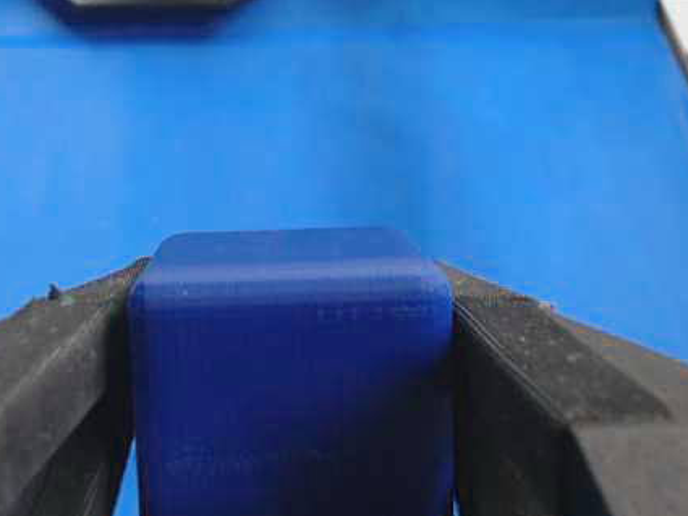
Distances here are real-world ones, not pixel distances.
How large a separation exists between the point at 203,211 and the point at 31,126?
0.350 feet

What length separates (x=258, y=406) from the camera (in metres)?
0.145

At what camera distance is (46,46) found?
0.567 meters

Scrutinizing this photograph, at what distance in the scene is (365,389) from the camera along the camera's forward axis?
0.145 m

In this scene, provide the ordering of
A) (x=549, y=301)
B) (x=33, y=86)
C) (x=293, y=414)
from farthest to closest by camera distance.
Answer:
(x=33, y=86), (x=549, y=301), (x=293, y=414)

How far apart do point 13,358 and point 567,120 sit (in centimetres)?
49.6

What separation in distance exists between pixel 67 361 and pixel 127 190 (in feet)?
1.310

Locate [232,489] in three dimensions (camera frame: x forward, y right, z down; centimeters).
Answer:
(14.6, -1.6, 3.3)

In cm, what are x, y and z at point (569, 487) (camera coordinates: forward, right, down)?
(10.2, 2.2, 2.2)

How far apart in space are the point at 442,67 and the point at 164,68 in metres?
0.158

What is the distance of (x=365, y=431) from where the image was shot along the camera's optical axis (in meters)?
0.145

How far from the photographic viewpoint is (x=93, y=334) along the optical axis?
5.17 inches

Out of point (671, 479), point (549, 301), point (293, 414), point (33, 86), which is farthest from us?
point (33, 86)

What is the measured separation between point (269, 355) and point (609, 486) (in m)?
0.064

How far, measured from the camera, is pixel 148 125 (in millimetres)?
539

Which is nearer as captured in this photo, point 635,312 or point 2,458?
point 2,458

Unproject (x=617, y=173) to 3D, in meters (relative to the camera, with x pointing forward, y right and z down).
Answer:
(0.553, 0.144, -0.044)

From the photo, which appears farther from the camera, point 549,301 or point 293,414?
point 549,301

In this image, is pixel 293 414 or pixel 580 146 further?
pixel 580 146

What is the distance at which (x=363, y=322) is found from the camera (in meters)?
0.145

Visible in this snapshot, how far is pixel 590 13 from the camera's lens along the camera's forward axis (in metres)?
0.631

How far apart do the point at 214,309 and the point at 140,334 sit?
0.011m

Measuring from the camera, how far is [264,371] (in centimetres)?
14.5
